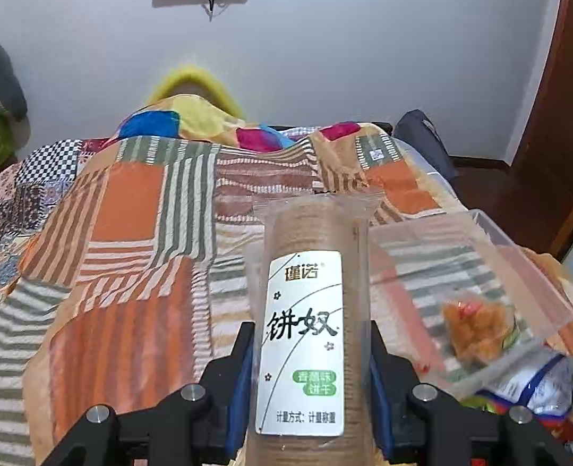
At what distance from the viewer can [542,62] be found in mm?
1409

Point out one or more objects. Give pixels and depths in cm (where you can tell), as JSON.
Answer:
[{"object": "clear plastic box", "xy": [470, 287]}, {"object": "patchwork quilt", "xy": [125, 234], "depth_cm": 48.2}]

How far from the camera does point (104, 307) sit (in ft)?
0.962

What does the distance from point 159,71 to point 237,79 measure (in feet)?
1.188

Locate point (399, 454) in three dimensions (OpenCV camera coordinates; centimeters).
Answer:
(2.5, 5.1, 5.9)

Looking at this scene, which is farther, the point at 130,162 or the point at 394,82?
the point at 394,82

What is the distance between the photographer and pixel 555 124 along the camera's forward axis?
1.440m

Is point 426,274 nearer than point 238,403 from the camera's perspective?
No

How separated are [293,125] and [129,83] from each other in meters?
0.835

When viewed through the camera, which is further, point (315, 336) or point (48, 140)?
point (48, 140)

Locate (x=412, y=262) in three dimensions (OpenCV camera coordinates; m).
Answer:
(0.140, 0.032, 0.342)

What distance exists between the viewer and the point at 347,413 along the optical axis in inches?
3.10

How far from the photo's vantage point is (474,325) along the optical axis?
236 mm

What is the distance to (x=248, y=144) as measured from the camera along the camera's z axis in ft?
2.398

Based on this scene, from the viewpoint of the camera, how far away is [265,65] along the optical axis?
135.3cm

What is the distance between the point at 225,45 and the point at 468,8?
1287mm

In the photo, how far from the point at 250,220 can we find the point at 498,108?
6.641 ft

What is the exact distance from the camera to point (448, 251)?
1.167 ft
